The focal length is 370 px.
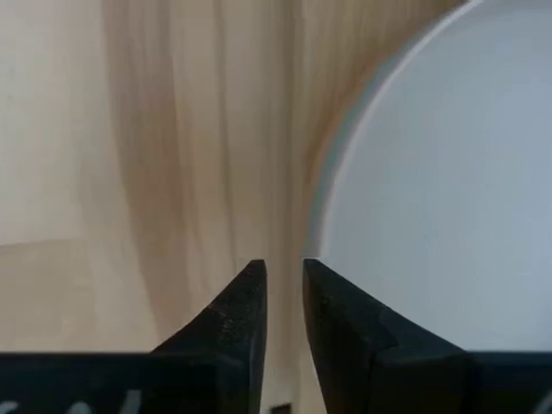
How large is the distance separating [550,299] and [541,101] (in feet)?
0.40

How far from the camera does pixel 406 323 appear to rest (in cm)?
7.0

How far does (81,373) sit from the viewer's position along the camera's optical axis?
3.4 centimetres

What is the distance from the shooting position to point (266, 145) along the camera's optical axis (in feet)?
0.64

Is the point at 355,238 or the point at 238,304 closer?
the point at 238,304

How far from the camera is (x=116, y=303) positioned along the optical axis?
0.636 feet

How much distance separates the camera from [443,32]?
0.18 metres

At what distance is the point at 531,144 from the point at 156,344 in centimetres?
23.3

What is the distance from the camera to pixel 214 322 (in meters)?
0.07

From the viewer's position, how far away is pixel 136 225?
0.19m

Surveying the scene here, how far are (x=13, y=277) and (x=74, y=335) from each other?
1.69 inches

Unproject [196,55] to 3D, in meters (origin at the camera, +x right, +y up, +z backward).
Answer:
(-0.038, 0.072, -0.176)

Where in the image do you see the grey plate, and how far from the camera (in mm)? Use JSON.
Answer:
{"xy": [485, 173], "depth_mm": 206}

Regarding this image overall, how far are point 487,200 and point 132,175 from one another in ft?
0.62

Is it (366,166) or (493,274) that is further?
(493,274)

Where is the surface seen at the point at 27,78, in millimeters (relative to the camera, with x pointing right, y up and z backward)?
(-110, 57, -157)

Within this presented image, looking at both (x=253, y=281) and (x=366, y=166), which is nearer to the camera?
(x=253, y=281)

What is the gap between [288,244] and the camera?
211 mm
